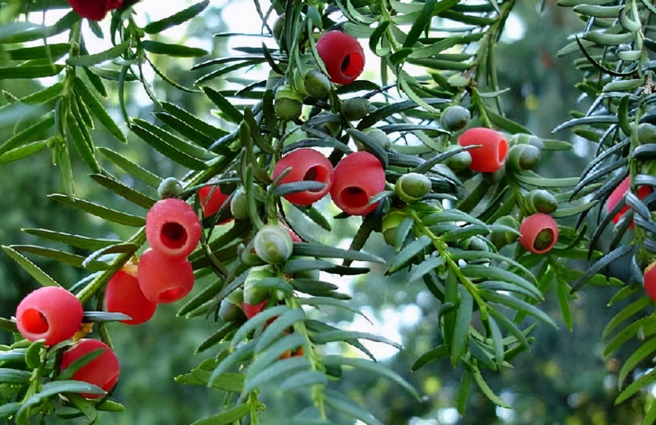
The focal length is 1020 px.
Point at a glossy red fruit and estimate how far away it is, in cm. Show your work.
Pixel: (49, 315)
Edges: (16, 319), (83, 310)
Size in the image = √((83 - 16)² + (319 - 310)²) = 68 px
True size ≈ 1.2 cm
Depth = focal length × true size / size in the image = 1020 × 1.2 / 68 = 18.0 cm
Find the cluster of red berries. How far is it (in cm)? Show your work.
Pixel: (336, 181)
Edges: (274, 168), (384, 188)
Size in the image = √((384 - 274)² + (188 - 168)²) = 112 px
True size ≈ 2.0 cm
Depth = focal length × true size / size in the image = 1020 × 2.0 / 112 = 18.2 cm
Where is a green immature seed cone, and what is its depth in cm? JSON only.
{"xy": [273, 244], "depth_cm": 16.3}
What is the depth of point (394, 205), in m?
0.189
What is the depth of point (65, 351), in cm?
19.0
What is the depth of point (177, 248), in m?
0.181
